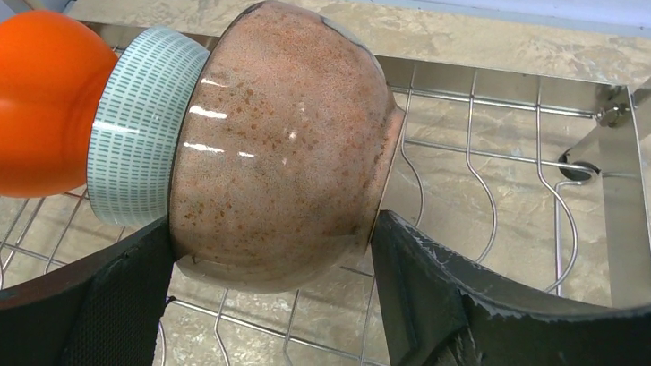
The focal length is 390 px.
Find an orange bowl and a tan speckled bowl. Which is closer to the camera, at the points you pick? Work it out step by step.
Orange bowl: at (33, 79), depth: about 18.9 cm
Tan speckled bowl: at (294, 115), depth: about 12.2 cm
Compare the depths: 12.2 < 18.9
Closer to the camera: tan speckled bowl
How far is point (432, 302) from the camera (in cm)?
6.6
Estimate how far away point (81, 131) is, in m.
0.199
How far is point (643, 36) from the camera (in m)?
0.300
